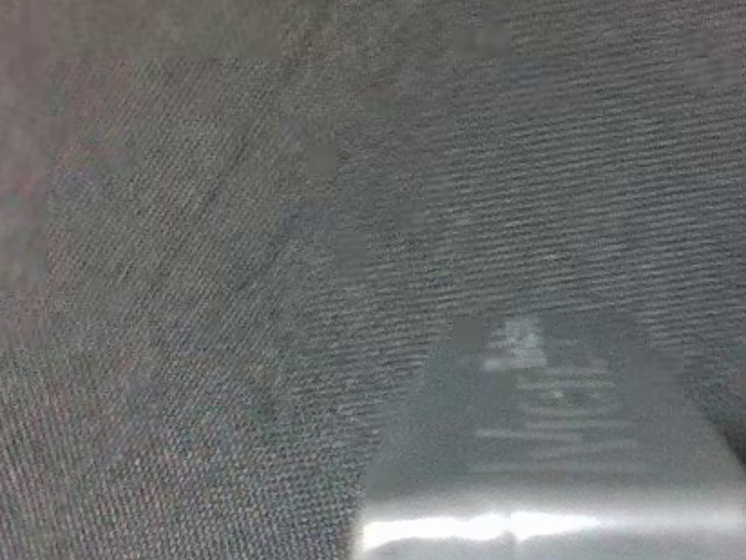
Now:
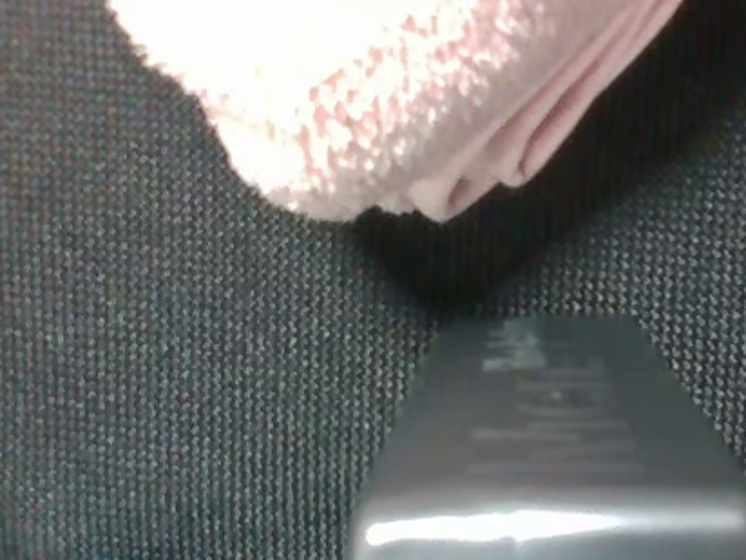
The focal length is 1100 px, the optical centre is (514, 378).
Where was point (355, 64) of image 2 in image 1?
out of view
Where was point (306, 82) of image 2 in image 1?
out of view
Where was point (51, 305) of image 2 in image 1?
out of view
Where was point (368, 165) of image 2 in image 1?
out of view
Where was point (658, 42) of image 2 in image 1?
out of view
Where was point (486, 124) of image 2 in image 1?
out of view
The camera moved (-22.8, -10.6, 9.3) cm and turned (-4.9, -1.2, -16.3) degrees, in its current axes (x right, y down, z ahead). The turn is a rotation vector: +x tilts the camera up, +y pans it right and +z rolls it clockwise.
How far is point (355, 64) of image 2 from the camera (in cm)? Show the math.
Match in image 1: out of view, so can't triangulate
Depth ~ 11.5 cm
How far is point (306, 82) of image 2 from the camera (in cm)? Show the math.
Match in image 1: out of view, so can't triangulate
Depth ~ 11.5 cm
